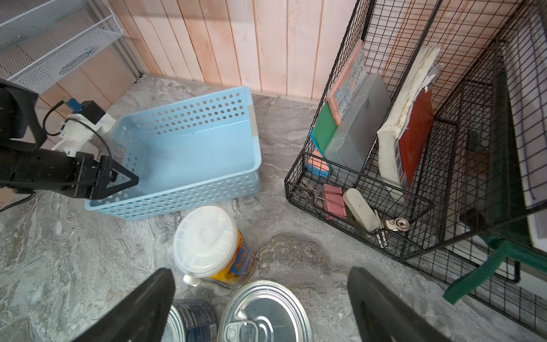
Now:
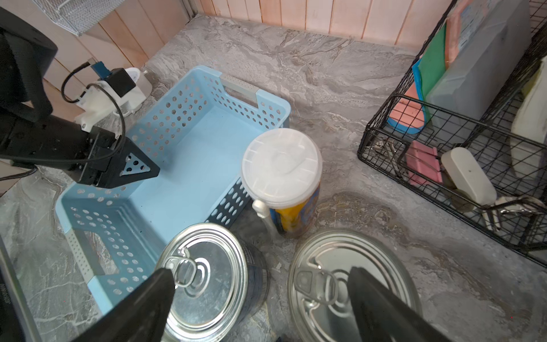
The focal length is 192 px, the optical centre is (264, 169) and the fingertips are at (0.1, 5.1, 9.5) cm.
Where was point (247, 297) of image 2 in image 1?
out of view
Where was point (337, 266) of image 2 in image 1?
[260, 315]
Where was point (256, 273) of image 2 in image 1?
[199, 333]
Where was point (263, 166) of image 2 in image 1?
[191, 242]
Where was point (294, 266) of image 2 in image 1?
[225, 322]
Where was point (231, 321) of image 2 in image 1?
out of view
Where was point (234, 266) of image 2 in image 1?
[174, 334]
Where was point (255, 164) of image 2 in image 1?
[185, 242]
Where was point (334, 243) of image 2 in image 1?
[256, 294]
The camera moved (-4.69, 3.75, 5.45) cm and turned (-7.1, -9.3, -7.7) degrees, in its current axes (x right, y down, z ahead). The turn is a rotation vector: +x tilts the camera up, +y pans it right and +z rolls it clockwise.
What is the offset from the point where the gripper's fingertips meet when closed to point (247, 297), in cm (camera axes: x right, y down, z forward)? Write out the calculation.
In image 1: out of view, so can't triangulate
Depth ≈ 14.5 cm
Right of the camera ≈ -1.3 cm
Down from the camera ≈ 9.0 cm
Offset = (right, down, depth) − fingertips = (-1.3, 9.0, 14.5) − (0.1, 5.1, 9.5) = (-1.4, 3.9, 5.0) cm
Between the fingers? no
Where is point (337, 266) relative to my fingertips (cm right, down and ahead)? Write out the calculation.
In image 1: (260, 315)
Lens distortion: small
With the camera's turn undone = (260, 315) rotated by (7.1, 9.3, 7.7) degrees = (274, 281)
Shift in x = 274 − 337 = -63 px
Pixels from centre = 274 − 264 = 10 px
Depth = (focal length × move right − pixels from centre × move ahead) ÷ shift = (192 × (-4.69) − 10 × 5.45) ÷ (-63) = (-900.48 − 54.5) ÷ (-63) = -954.98 ÷ (-63) = 15.2 cm
Right of the camera ≈ 5.8 cm
Down from the camera ≈ 7.2 cm
Offset = (right, down, depth) − fingertips = (5.8, 7.2, 15.2) − (0.1, 5.1, 9.5) = (5.7, 2.1, 5.7) cm
Between the fingers? no
